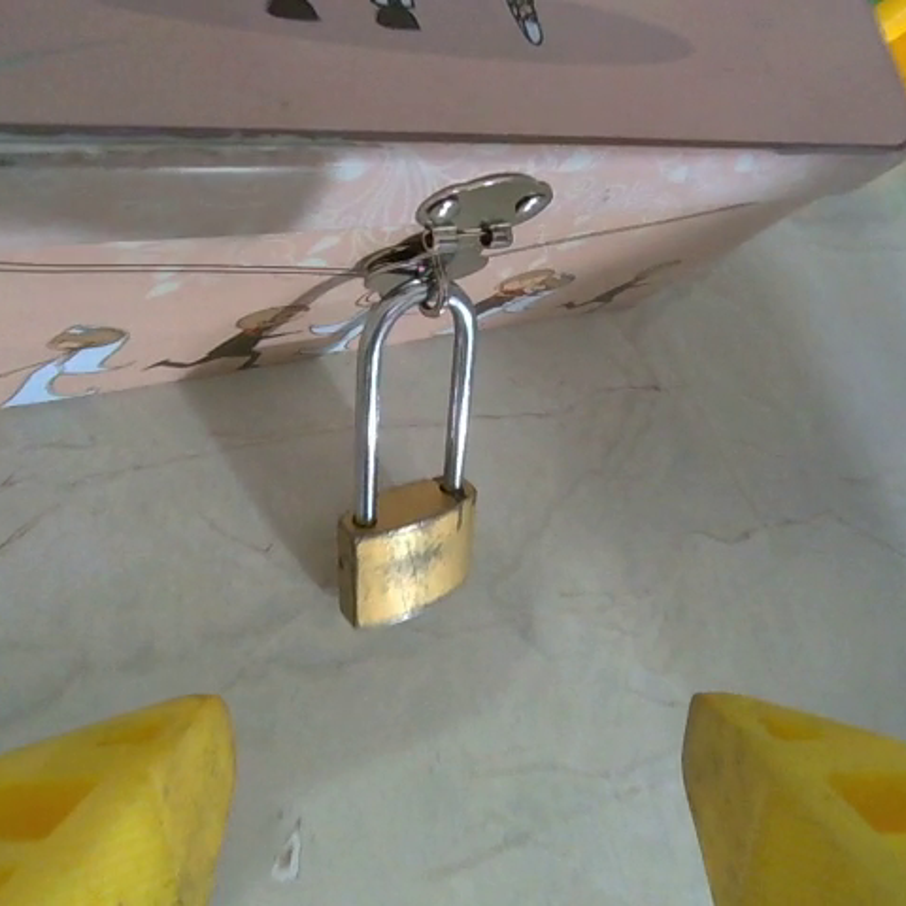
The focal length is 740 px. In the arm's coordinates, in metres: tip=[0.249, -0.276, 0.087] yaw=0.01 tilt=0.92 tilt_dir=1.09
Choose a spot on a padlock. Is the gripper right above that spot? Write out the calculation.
Padlock: at (406, 536)
Spot straight below the gripper: (276, 724)
Offset right in the picture ≈ 0.015 m
Offset up in the picture ≈ 0.035 m
Picture right, in the arm's axes = (cos(yaw), sin(yaw)) = (cos(0.01), sin(0.01)) = (1.000, 0.010)
Picture up, in the arm's axes = (-sin(yaw), cos(yaw)) = (-0.010, 1.000)
Move = offset right × picture right + offset up × picture up = 0.015 × (1.000, 0.010) + 0.035 × (-0.010, 1.000) = (0.015, 0.035) m
New position = tip + move = (0.249, -0.276) + (0.015, 0.035) = (0.264, -0.241) m
Length of the move = √(0.015² + 0.035²) = 0.038 m
Lined up (within 0.02 m)? 0.038 ≥ 0.02, so no
